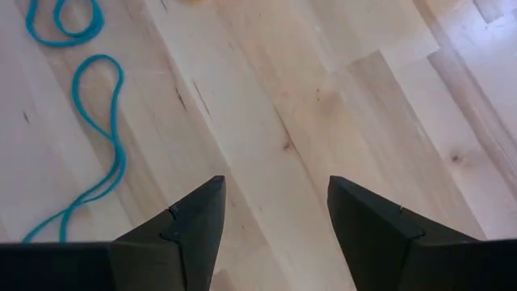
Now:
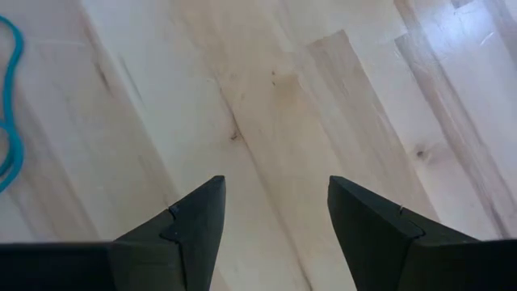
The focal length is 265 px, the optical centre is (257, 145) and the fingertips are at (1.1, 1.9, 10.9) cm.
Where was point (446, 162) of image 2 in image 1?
[481, 166]
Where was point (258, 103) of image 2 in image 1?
[306, 116]
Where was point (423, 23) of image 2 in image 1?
[454, 38]
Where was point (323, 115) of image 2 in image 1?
[363, 125]
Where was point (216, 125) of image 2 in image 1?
[272, 136]
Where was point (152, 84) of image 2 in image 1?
[218, 103]
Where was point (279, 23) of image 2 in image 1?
[322, 47]
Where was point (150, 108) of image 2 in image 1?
[218, 123]
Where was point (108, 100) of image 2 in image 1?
[184, 117]
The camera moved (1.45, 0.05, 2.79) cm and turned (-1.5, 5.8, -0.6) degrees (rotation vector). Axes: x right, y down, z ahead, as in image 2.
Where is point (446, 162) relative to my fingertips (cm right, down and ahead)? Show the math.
Same point in image 1: (481, 166)
Lens distortion: small
Without the rotation = (481, 166) rotated by (1.5, -5.8, 0.6) degrees = (438, 160)
Parallax in x = 438 - 446 = -8 px, too small to triangulate
Estimated depth ~ 17.2 cm
Right of the camera = (x - centre x) * depth / focal length = (446 - 257) * 17.2 / 265 = 12.3 cm
Down from the camera = (y - centre y) * depth / focal length = (162 - 145) * 17.2 / 265 = 1.1 cm
Offset = (right, down, depth) - fingertips = (12.3, 1.1, 17.2) - (1.1, 1.9, 10.9) = (11.2, -0.8, 6.3) cm
Between the fingers? no
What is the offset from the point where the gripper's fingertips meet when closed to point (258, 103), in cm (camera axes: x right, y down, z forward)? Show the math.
Same point in image 1: (306, 116)
Lens distortion: small
Without the rotation = (306, 116) rotated by (1.5, -5.8, 0.6) degrees = (279, 110)
Parallax in x = 279 - 258 = 21 px
Pixels from centre = 279 - 257 = 22 px
Depth = (focal length * move right - pixels from centre * move ahead) / parallax = (265 * 1.45 - 22 * 2.79) / 21 = (384.25 - 61.38) / 21 = 322.87 / 21 = 15.4 cm
Right of the camera = (x - centre x) * depth / focal length = (258 - 257) * 15.4 / 265 = 0.1 cm
Down from the camera = (y - centre y) * depth / focal length = (103 - 145) * 15.4 / 265 = -2.4 cm
Offset = (right, down, depth) - fingertips = (0.1, -2.4, 15.4) - (1.1, 1.9, 10.9) = (-1.0, -4.3, 4.5) cm
Between the fingers? no
